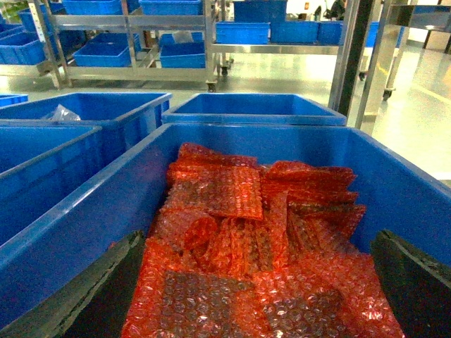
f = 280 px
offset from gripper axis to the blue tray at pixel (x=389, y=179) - 19 centimeters to the right / 12 centimeters down
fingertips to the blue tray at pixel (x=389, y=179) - 33 centimeters
